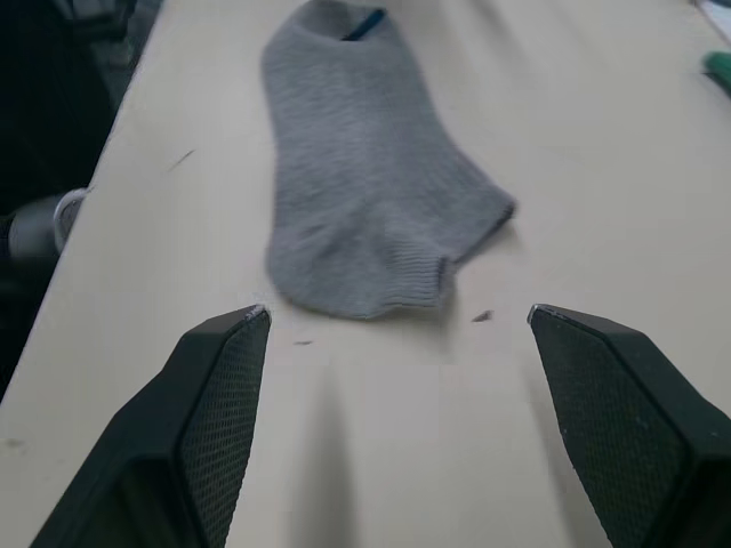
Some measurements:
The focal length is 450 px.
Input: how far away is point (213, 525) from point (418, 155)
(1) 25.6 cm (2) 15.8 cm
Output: (2)
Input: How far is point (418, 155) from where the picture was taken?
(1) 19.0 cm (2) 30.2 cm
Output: (1)
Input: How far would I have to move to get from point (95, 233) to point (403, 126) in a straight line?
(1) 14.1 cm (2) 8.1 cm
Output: (1)
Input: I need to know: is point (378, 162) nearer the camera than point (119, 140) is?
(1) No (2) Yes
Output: (2)
